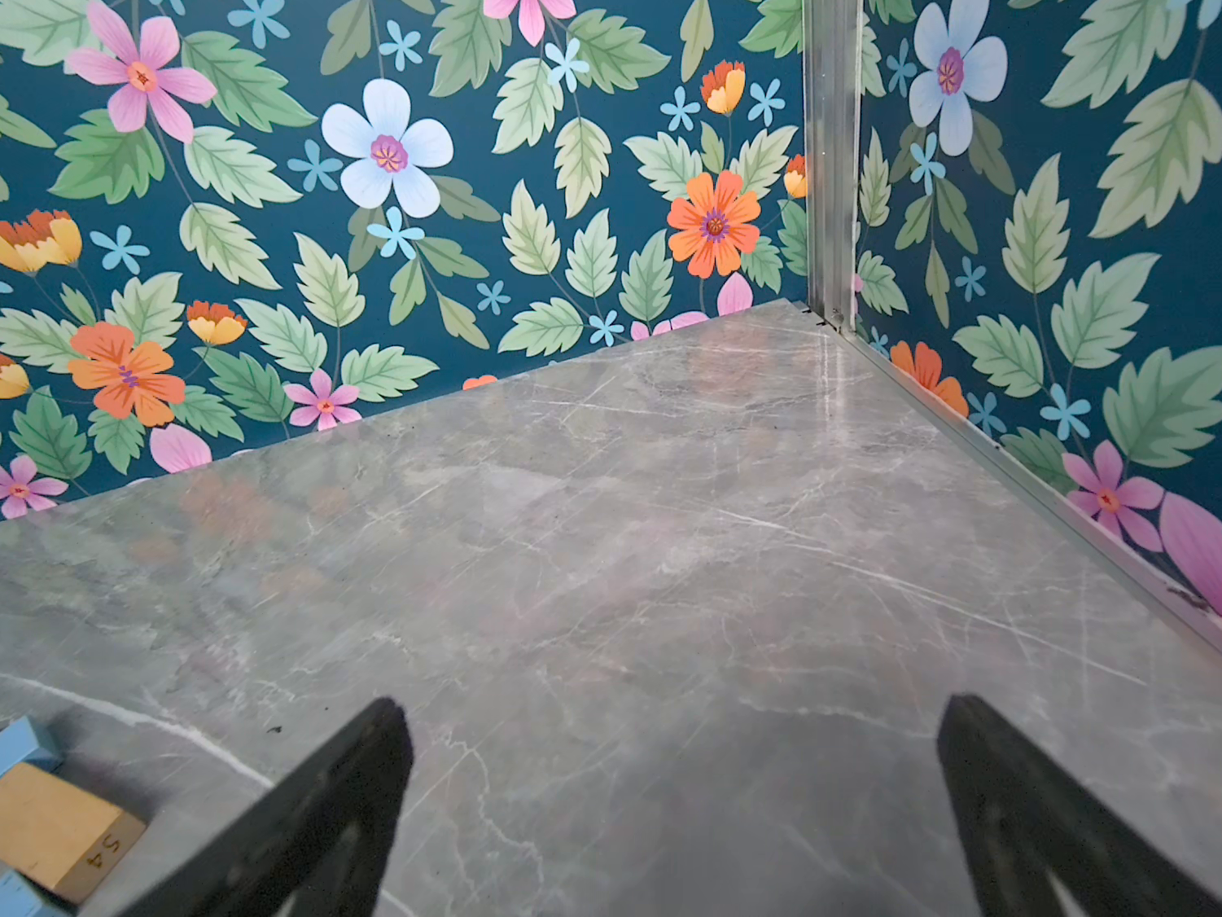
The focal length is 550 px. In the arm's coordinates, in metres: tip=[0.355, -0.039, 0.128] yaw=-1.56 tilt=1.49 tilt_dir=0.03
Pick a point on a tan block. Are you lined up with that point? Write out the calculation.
Tan block: pixel (51, 830)
Where the gripper would land if lowered straight down: below the image
Error right in the image ≈ -0.261 m
Error up in the image ≈ 0.050 m
Image right, in the arm's axes = (cos(yaw), sin(yaw)) = (cos(-1.56), sin(-1.56)) = (0.011, -1.000)
Image up, in the arm's axes = (-sin(yaw), cos(yaw)) = (1.000, 0.011)
Move = error right × image right + error up × image up = -0.261 × (0.011, -1.000) + 0.050 × (1.000, 0.011) = (0.047, 0.262) m
New position = tip + move = (0.355, -0.039) + (0.047, 0.262) = (0.402, 0.223) m
Distance to move = √(0.047² + 0.262²) = 0.266 m
Lined up (within 0.02 m)? 0.266 ≥ 0.02, so no
